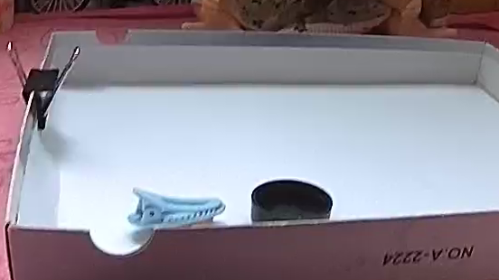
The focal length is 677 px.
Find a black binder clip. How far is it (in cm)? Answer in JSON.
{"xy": [40, 85], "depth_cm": 31.7}
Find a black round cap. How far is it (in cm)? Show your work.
Location: (291, 200)
Edge pixels: (251, 202), (331, 197)
Span in the image = sqrt((331 - 251)^2 + (202 - 197)^2) = 80 px
Physical span: about 3.4 cm
Depth = focal length * physical span / span in the image = 677 * 3.4 / 80 = 28.8 cm
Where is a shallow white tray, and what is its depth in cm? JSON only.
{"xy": [340, 257], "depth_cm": 23.5}
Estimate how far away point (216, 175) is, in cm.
32.4
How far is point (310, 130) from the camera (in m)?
0.379
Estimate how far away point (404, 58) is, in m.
0.460
